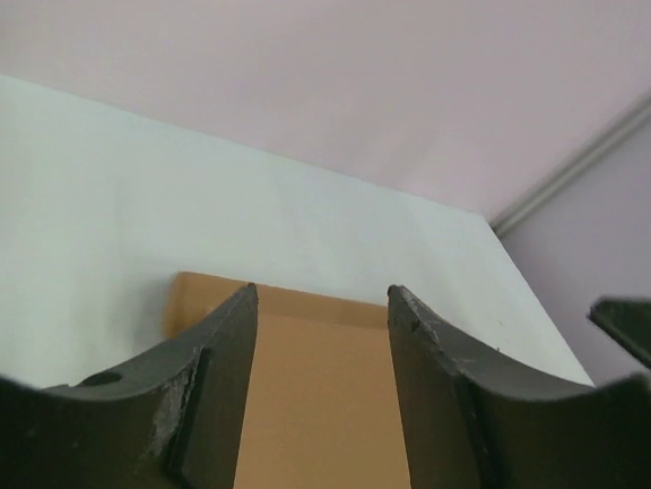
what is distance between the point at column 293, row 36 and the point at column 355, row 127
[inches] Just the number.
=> 6.1
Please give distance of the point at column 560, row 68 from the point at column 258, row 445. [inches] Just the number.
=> 23.8
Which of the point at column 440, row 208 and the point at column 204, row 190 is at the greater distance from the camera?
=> point at column 440, row 208
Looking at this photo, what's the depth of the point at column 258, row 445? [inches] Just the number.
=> 9.5
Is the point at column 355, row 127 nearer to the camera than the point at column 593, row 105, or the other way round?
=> point at column 355, row 127
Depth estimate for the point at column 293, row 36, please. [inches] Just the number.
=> 17.1
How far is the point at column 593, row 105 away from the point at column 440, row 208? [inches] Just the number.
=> 11.1
